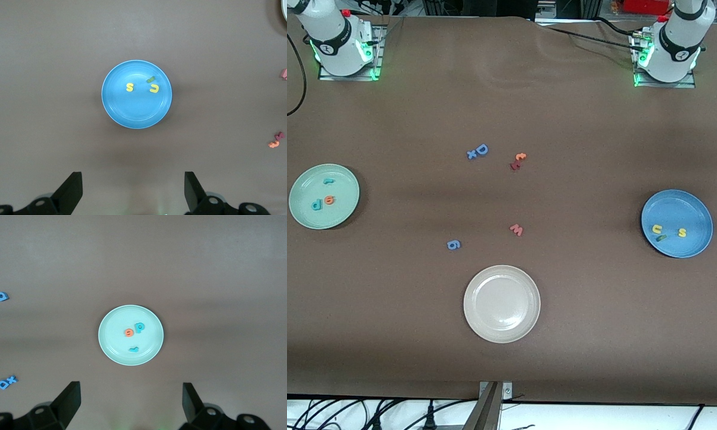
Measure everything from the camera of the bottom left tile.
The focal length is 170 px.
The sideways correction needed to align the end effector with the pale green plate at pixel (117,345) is 73mm to the left.
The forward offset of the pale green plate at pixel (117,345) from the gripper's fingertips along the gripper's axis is 389mm.
